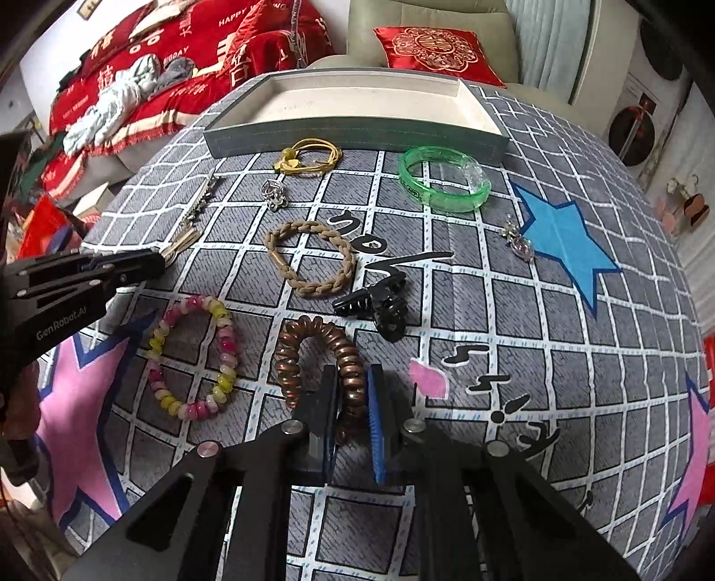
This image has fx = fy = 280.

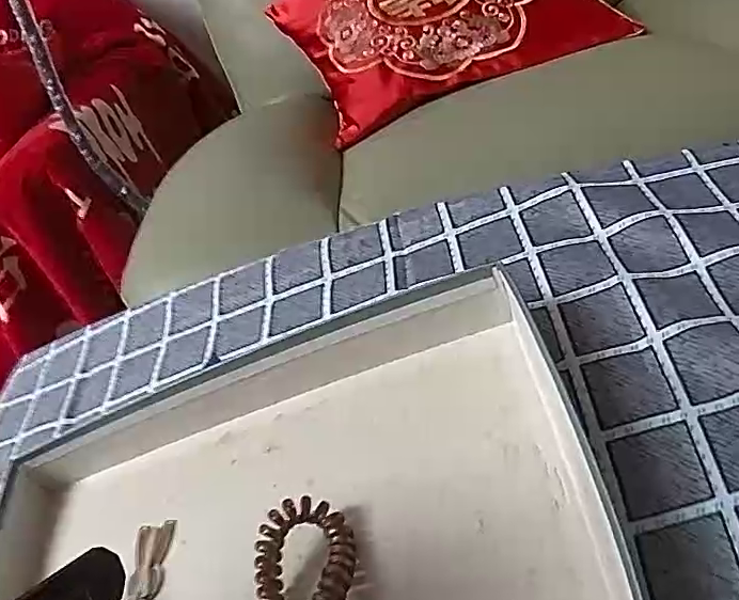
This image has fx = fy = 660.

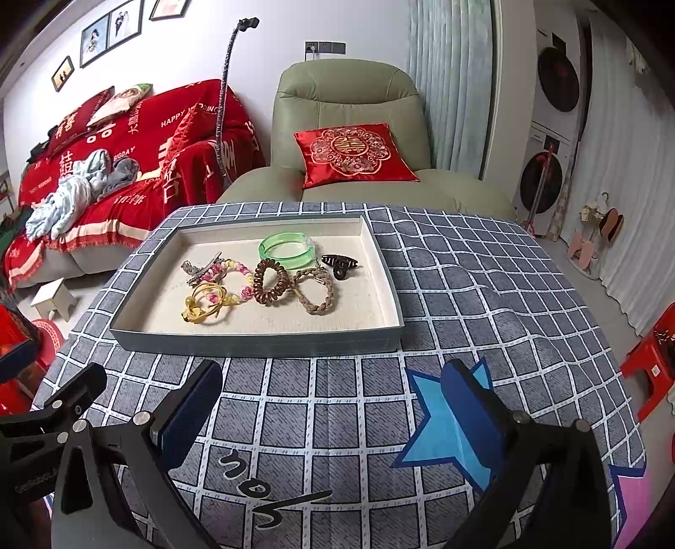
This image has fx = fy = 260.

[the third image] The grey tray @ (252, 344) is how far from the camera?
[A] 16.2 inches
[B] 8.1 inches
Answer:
B
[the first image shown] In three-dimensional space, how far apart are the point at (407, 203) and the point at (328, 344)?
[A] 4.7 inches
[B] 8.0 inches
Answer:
A
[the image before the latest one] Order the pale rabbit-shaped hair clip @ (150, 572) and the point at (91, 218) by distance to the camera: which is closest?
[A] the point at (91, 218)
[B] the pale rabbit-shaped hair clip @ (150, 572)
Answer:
B
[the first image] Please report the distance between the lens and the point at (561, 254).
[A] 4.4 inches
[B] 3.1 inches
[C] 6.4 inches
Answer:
C
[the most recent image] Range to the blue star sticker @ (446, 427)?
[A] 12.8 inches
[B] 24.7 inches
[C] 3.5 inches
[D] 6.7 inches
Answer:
D
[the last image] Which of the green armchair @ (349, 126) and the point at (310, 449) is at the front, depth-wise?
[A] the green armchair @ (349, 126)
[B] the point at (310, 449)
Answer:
B
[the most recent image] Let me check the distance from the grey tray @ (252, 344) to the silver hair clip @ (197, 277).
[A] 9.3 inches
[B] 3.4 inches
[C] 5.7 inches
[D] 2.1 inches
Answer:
C
